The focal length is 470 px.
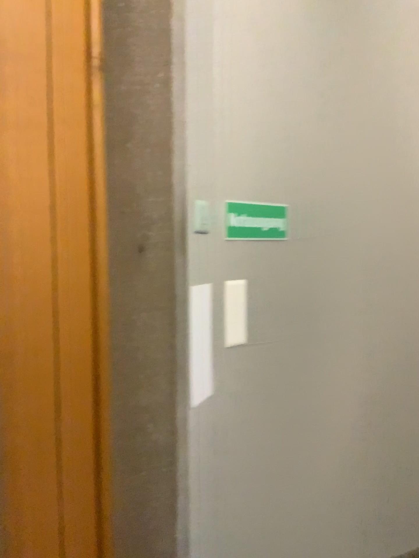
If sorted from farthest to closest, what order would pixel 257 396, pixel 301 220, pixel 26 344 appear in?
pixel 301 220, pixel 257 396, pixel 26 344

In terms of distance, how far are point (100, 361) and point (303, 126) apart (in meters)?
1.09

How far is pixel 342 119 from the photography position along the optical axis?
1.78m

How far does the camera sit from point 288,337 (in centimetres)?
166

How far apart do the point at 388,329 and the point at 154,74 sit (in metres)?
1.33

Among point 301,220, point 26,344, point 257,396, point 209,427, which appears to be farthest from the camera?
point 301,220

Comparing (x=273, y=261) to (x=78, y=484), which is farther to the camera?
(x=273, y=261)

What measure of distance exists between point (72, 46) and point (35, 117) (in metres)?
0.20

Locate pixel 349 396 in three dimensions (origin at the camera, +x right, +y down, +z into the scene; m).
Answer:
(0.56, 0.49, 1.86)

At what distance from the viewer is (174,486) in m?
1.16

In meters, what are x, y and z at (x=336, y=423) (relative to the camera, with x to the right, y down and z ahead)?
(0.50, 0.59, 1.84)

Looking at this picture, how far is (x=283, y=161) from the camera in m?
1.61

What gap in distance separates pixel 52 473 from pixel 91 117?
0.79 m

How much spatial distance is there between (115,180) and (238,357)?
2.23ft

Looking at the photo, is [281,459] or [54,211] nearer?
[54,211]

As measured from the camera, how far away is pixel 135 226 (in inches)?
43.1

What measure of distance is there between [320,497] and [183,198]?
4.51ft

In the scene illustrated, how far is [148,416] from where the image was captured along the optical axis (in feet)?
3.69

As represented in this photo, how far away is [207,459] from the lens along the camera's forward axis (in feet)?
4.50

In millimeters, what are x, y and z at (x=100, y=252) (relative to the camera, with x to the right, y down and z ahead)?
(-254, -47, 1102)

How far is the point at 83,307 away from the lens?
1081mm

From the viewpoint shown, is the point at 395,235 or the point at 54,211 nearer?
the point at 54,211

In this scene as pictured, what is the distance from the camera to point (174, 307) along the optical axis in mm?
1094
